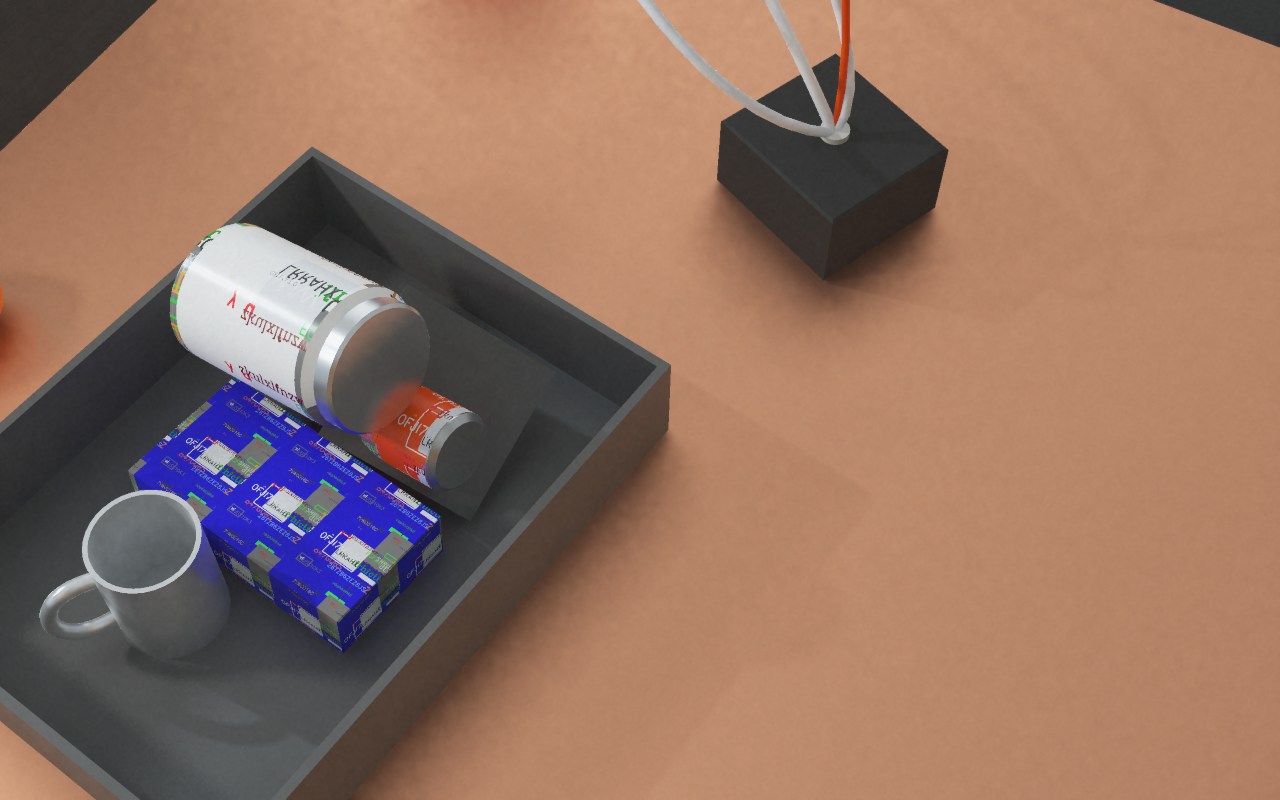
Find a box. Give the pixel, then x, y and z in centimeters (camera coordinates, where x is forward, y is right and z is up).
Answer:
(294, 512), at (102.7, -20.9, -6.8)

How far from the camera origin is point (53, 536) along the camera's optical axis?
106.4 centimetres

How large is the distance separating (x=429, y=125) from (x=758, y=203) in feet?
0.840

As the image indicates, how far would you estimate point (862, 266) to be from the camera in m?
1.191

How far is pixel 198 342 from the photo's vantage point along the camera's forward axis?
1.026m

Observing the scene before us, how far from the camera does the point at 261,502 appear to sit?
103.0 centimetres

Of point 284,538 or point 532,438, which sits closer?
point 284,538

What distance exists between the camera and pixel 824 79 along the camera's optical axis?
1.200 metres

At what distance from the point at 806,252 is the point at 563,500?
11.08 inches

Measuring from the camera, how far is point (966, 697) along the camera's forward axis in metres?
1.013

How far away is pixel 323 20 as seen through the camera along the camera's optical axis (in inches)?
51.96

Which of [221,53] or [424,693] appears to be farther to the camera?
[221,53]

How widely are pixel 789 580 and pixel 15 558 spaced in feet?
1.579

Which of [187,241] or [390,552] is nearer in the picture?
[390,552]

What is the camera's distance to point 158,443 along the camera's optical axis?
3.454ft

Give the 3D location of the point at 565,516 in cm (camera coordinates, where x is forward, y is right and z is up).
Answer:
(103.5, -4.5, -7.1)

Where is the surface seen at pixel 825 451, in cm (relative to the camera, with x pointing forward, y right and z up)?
(110.7, 12.1, -3.4)

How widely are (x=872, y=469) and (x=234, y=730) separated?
0.429m
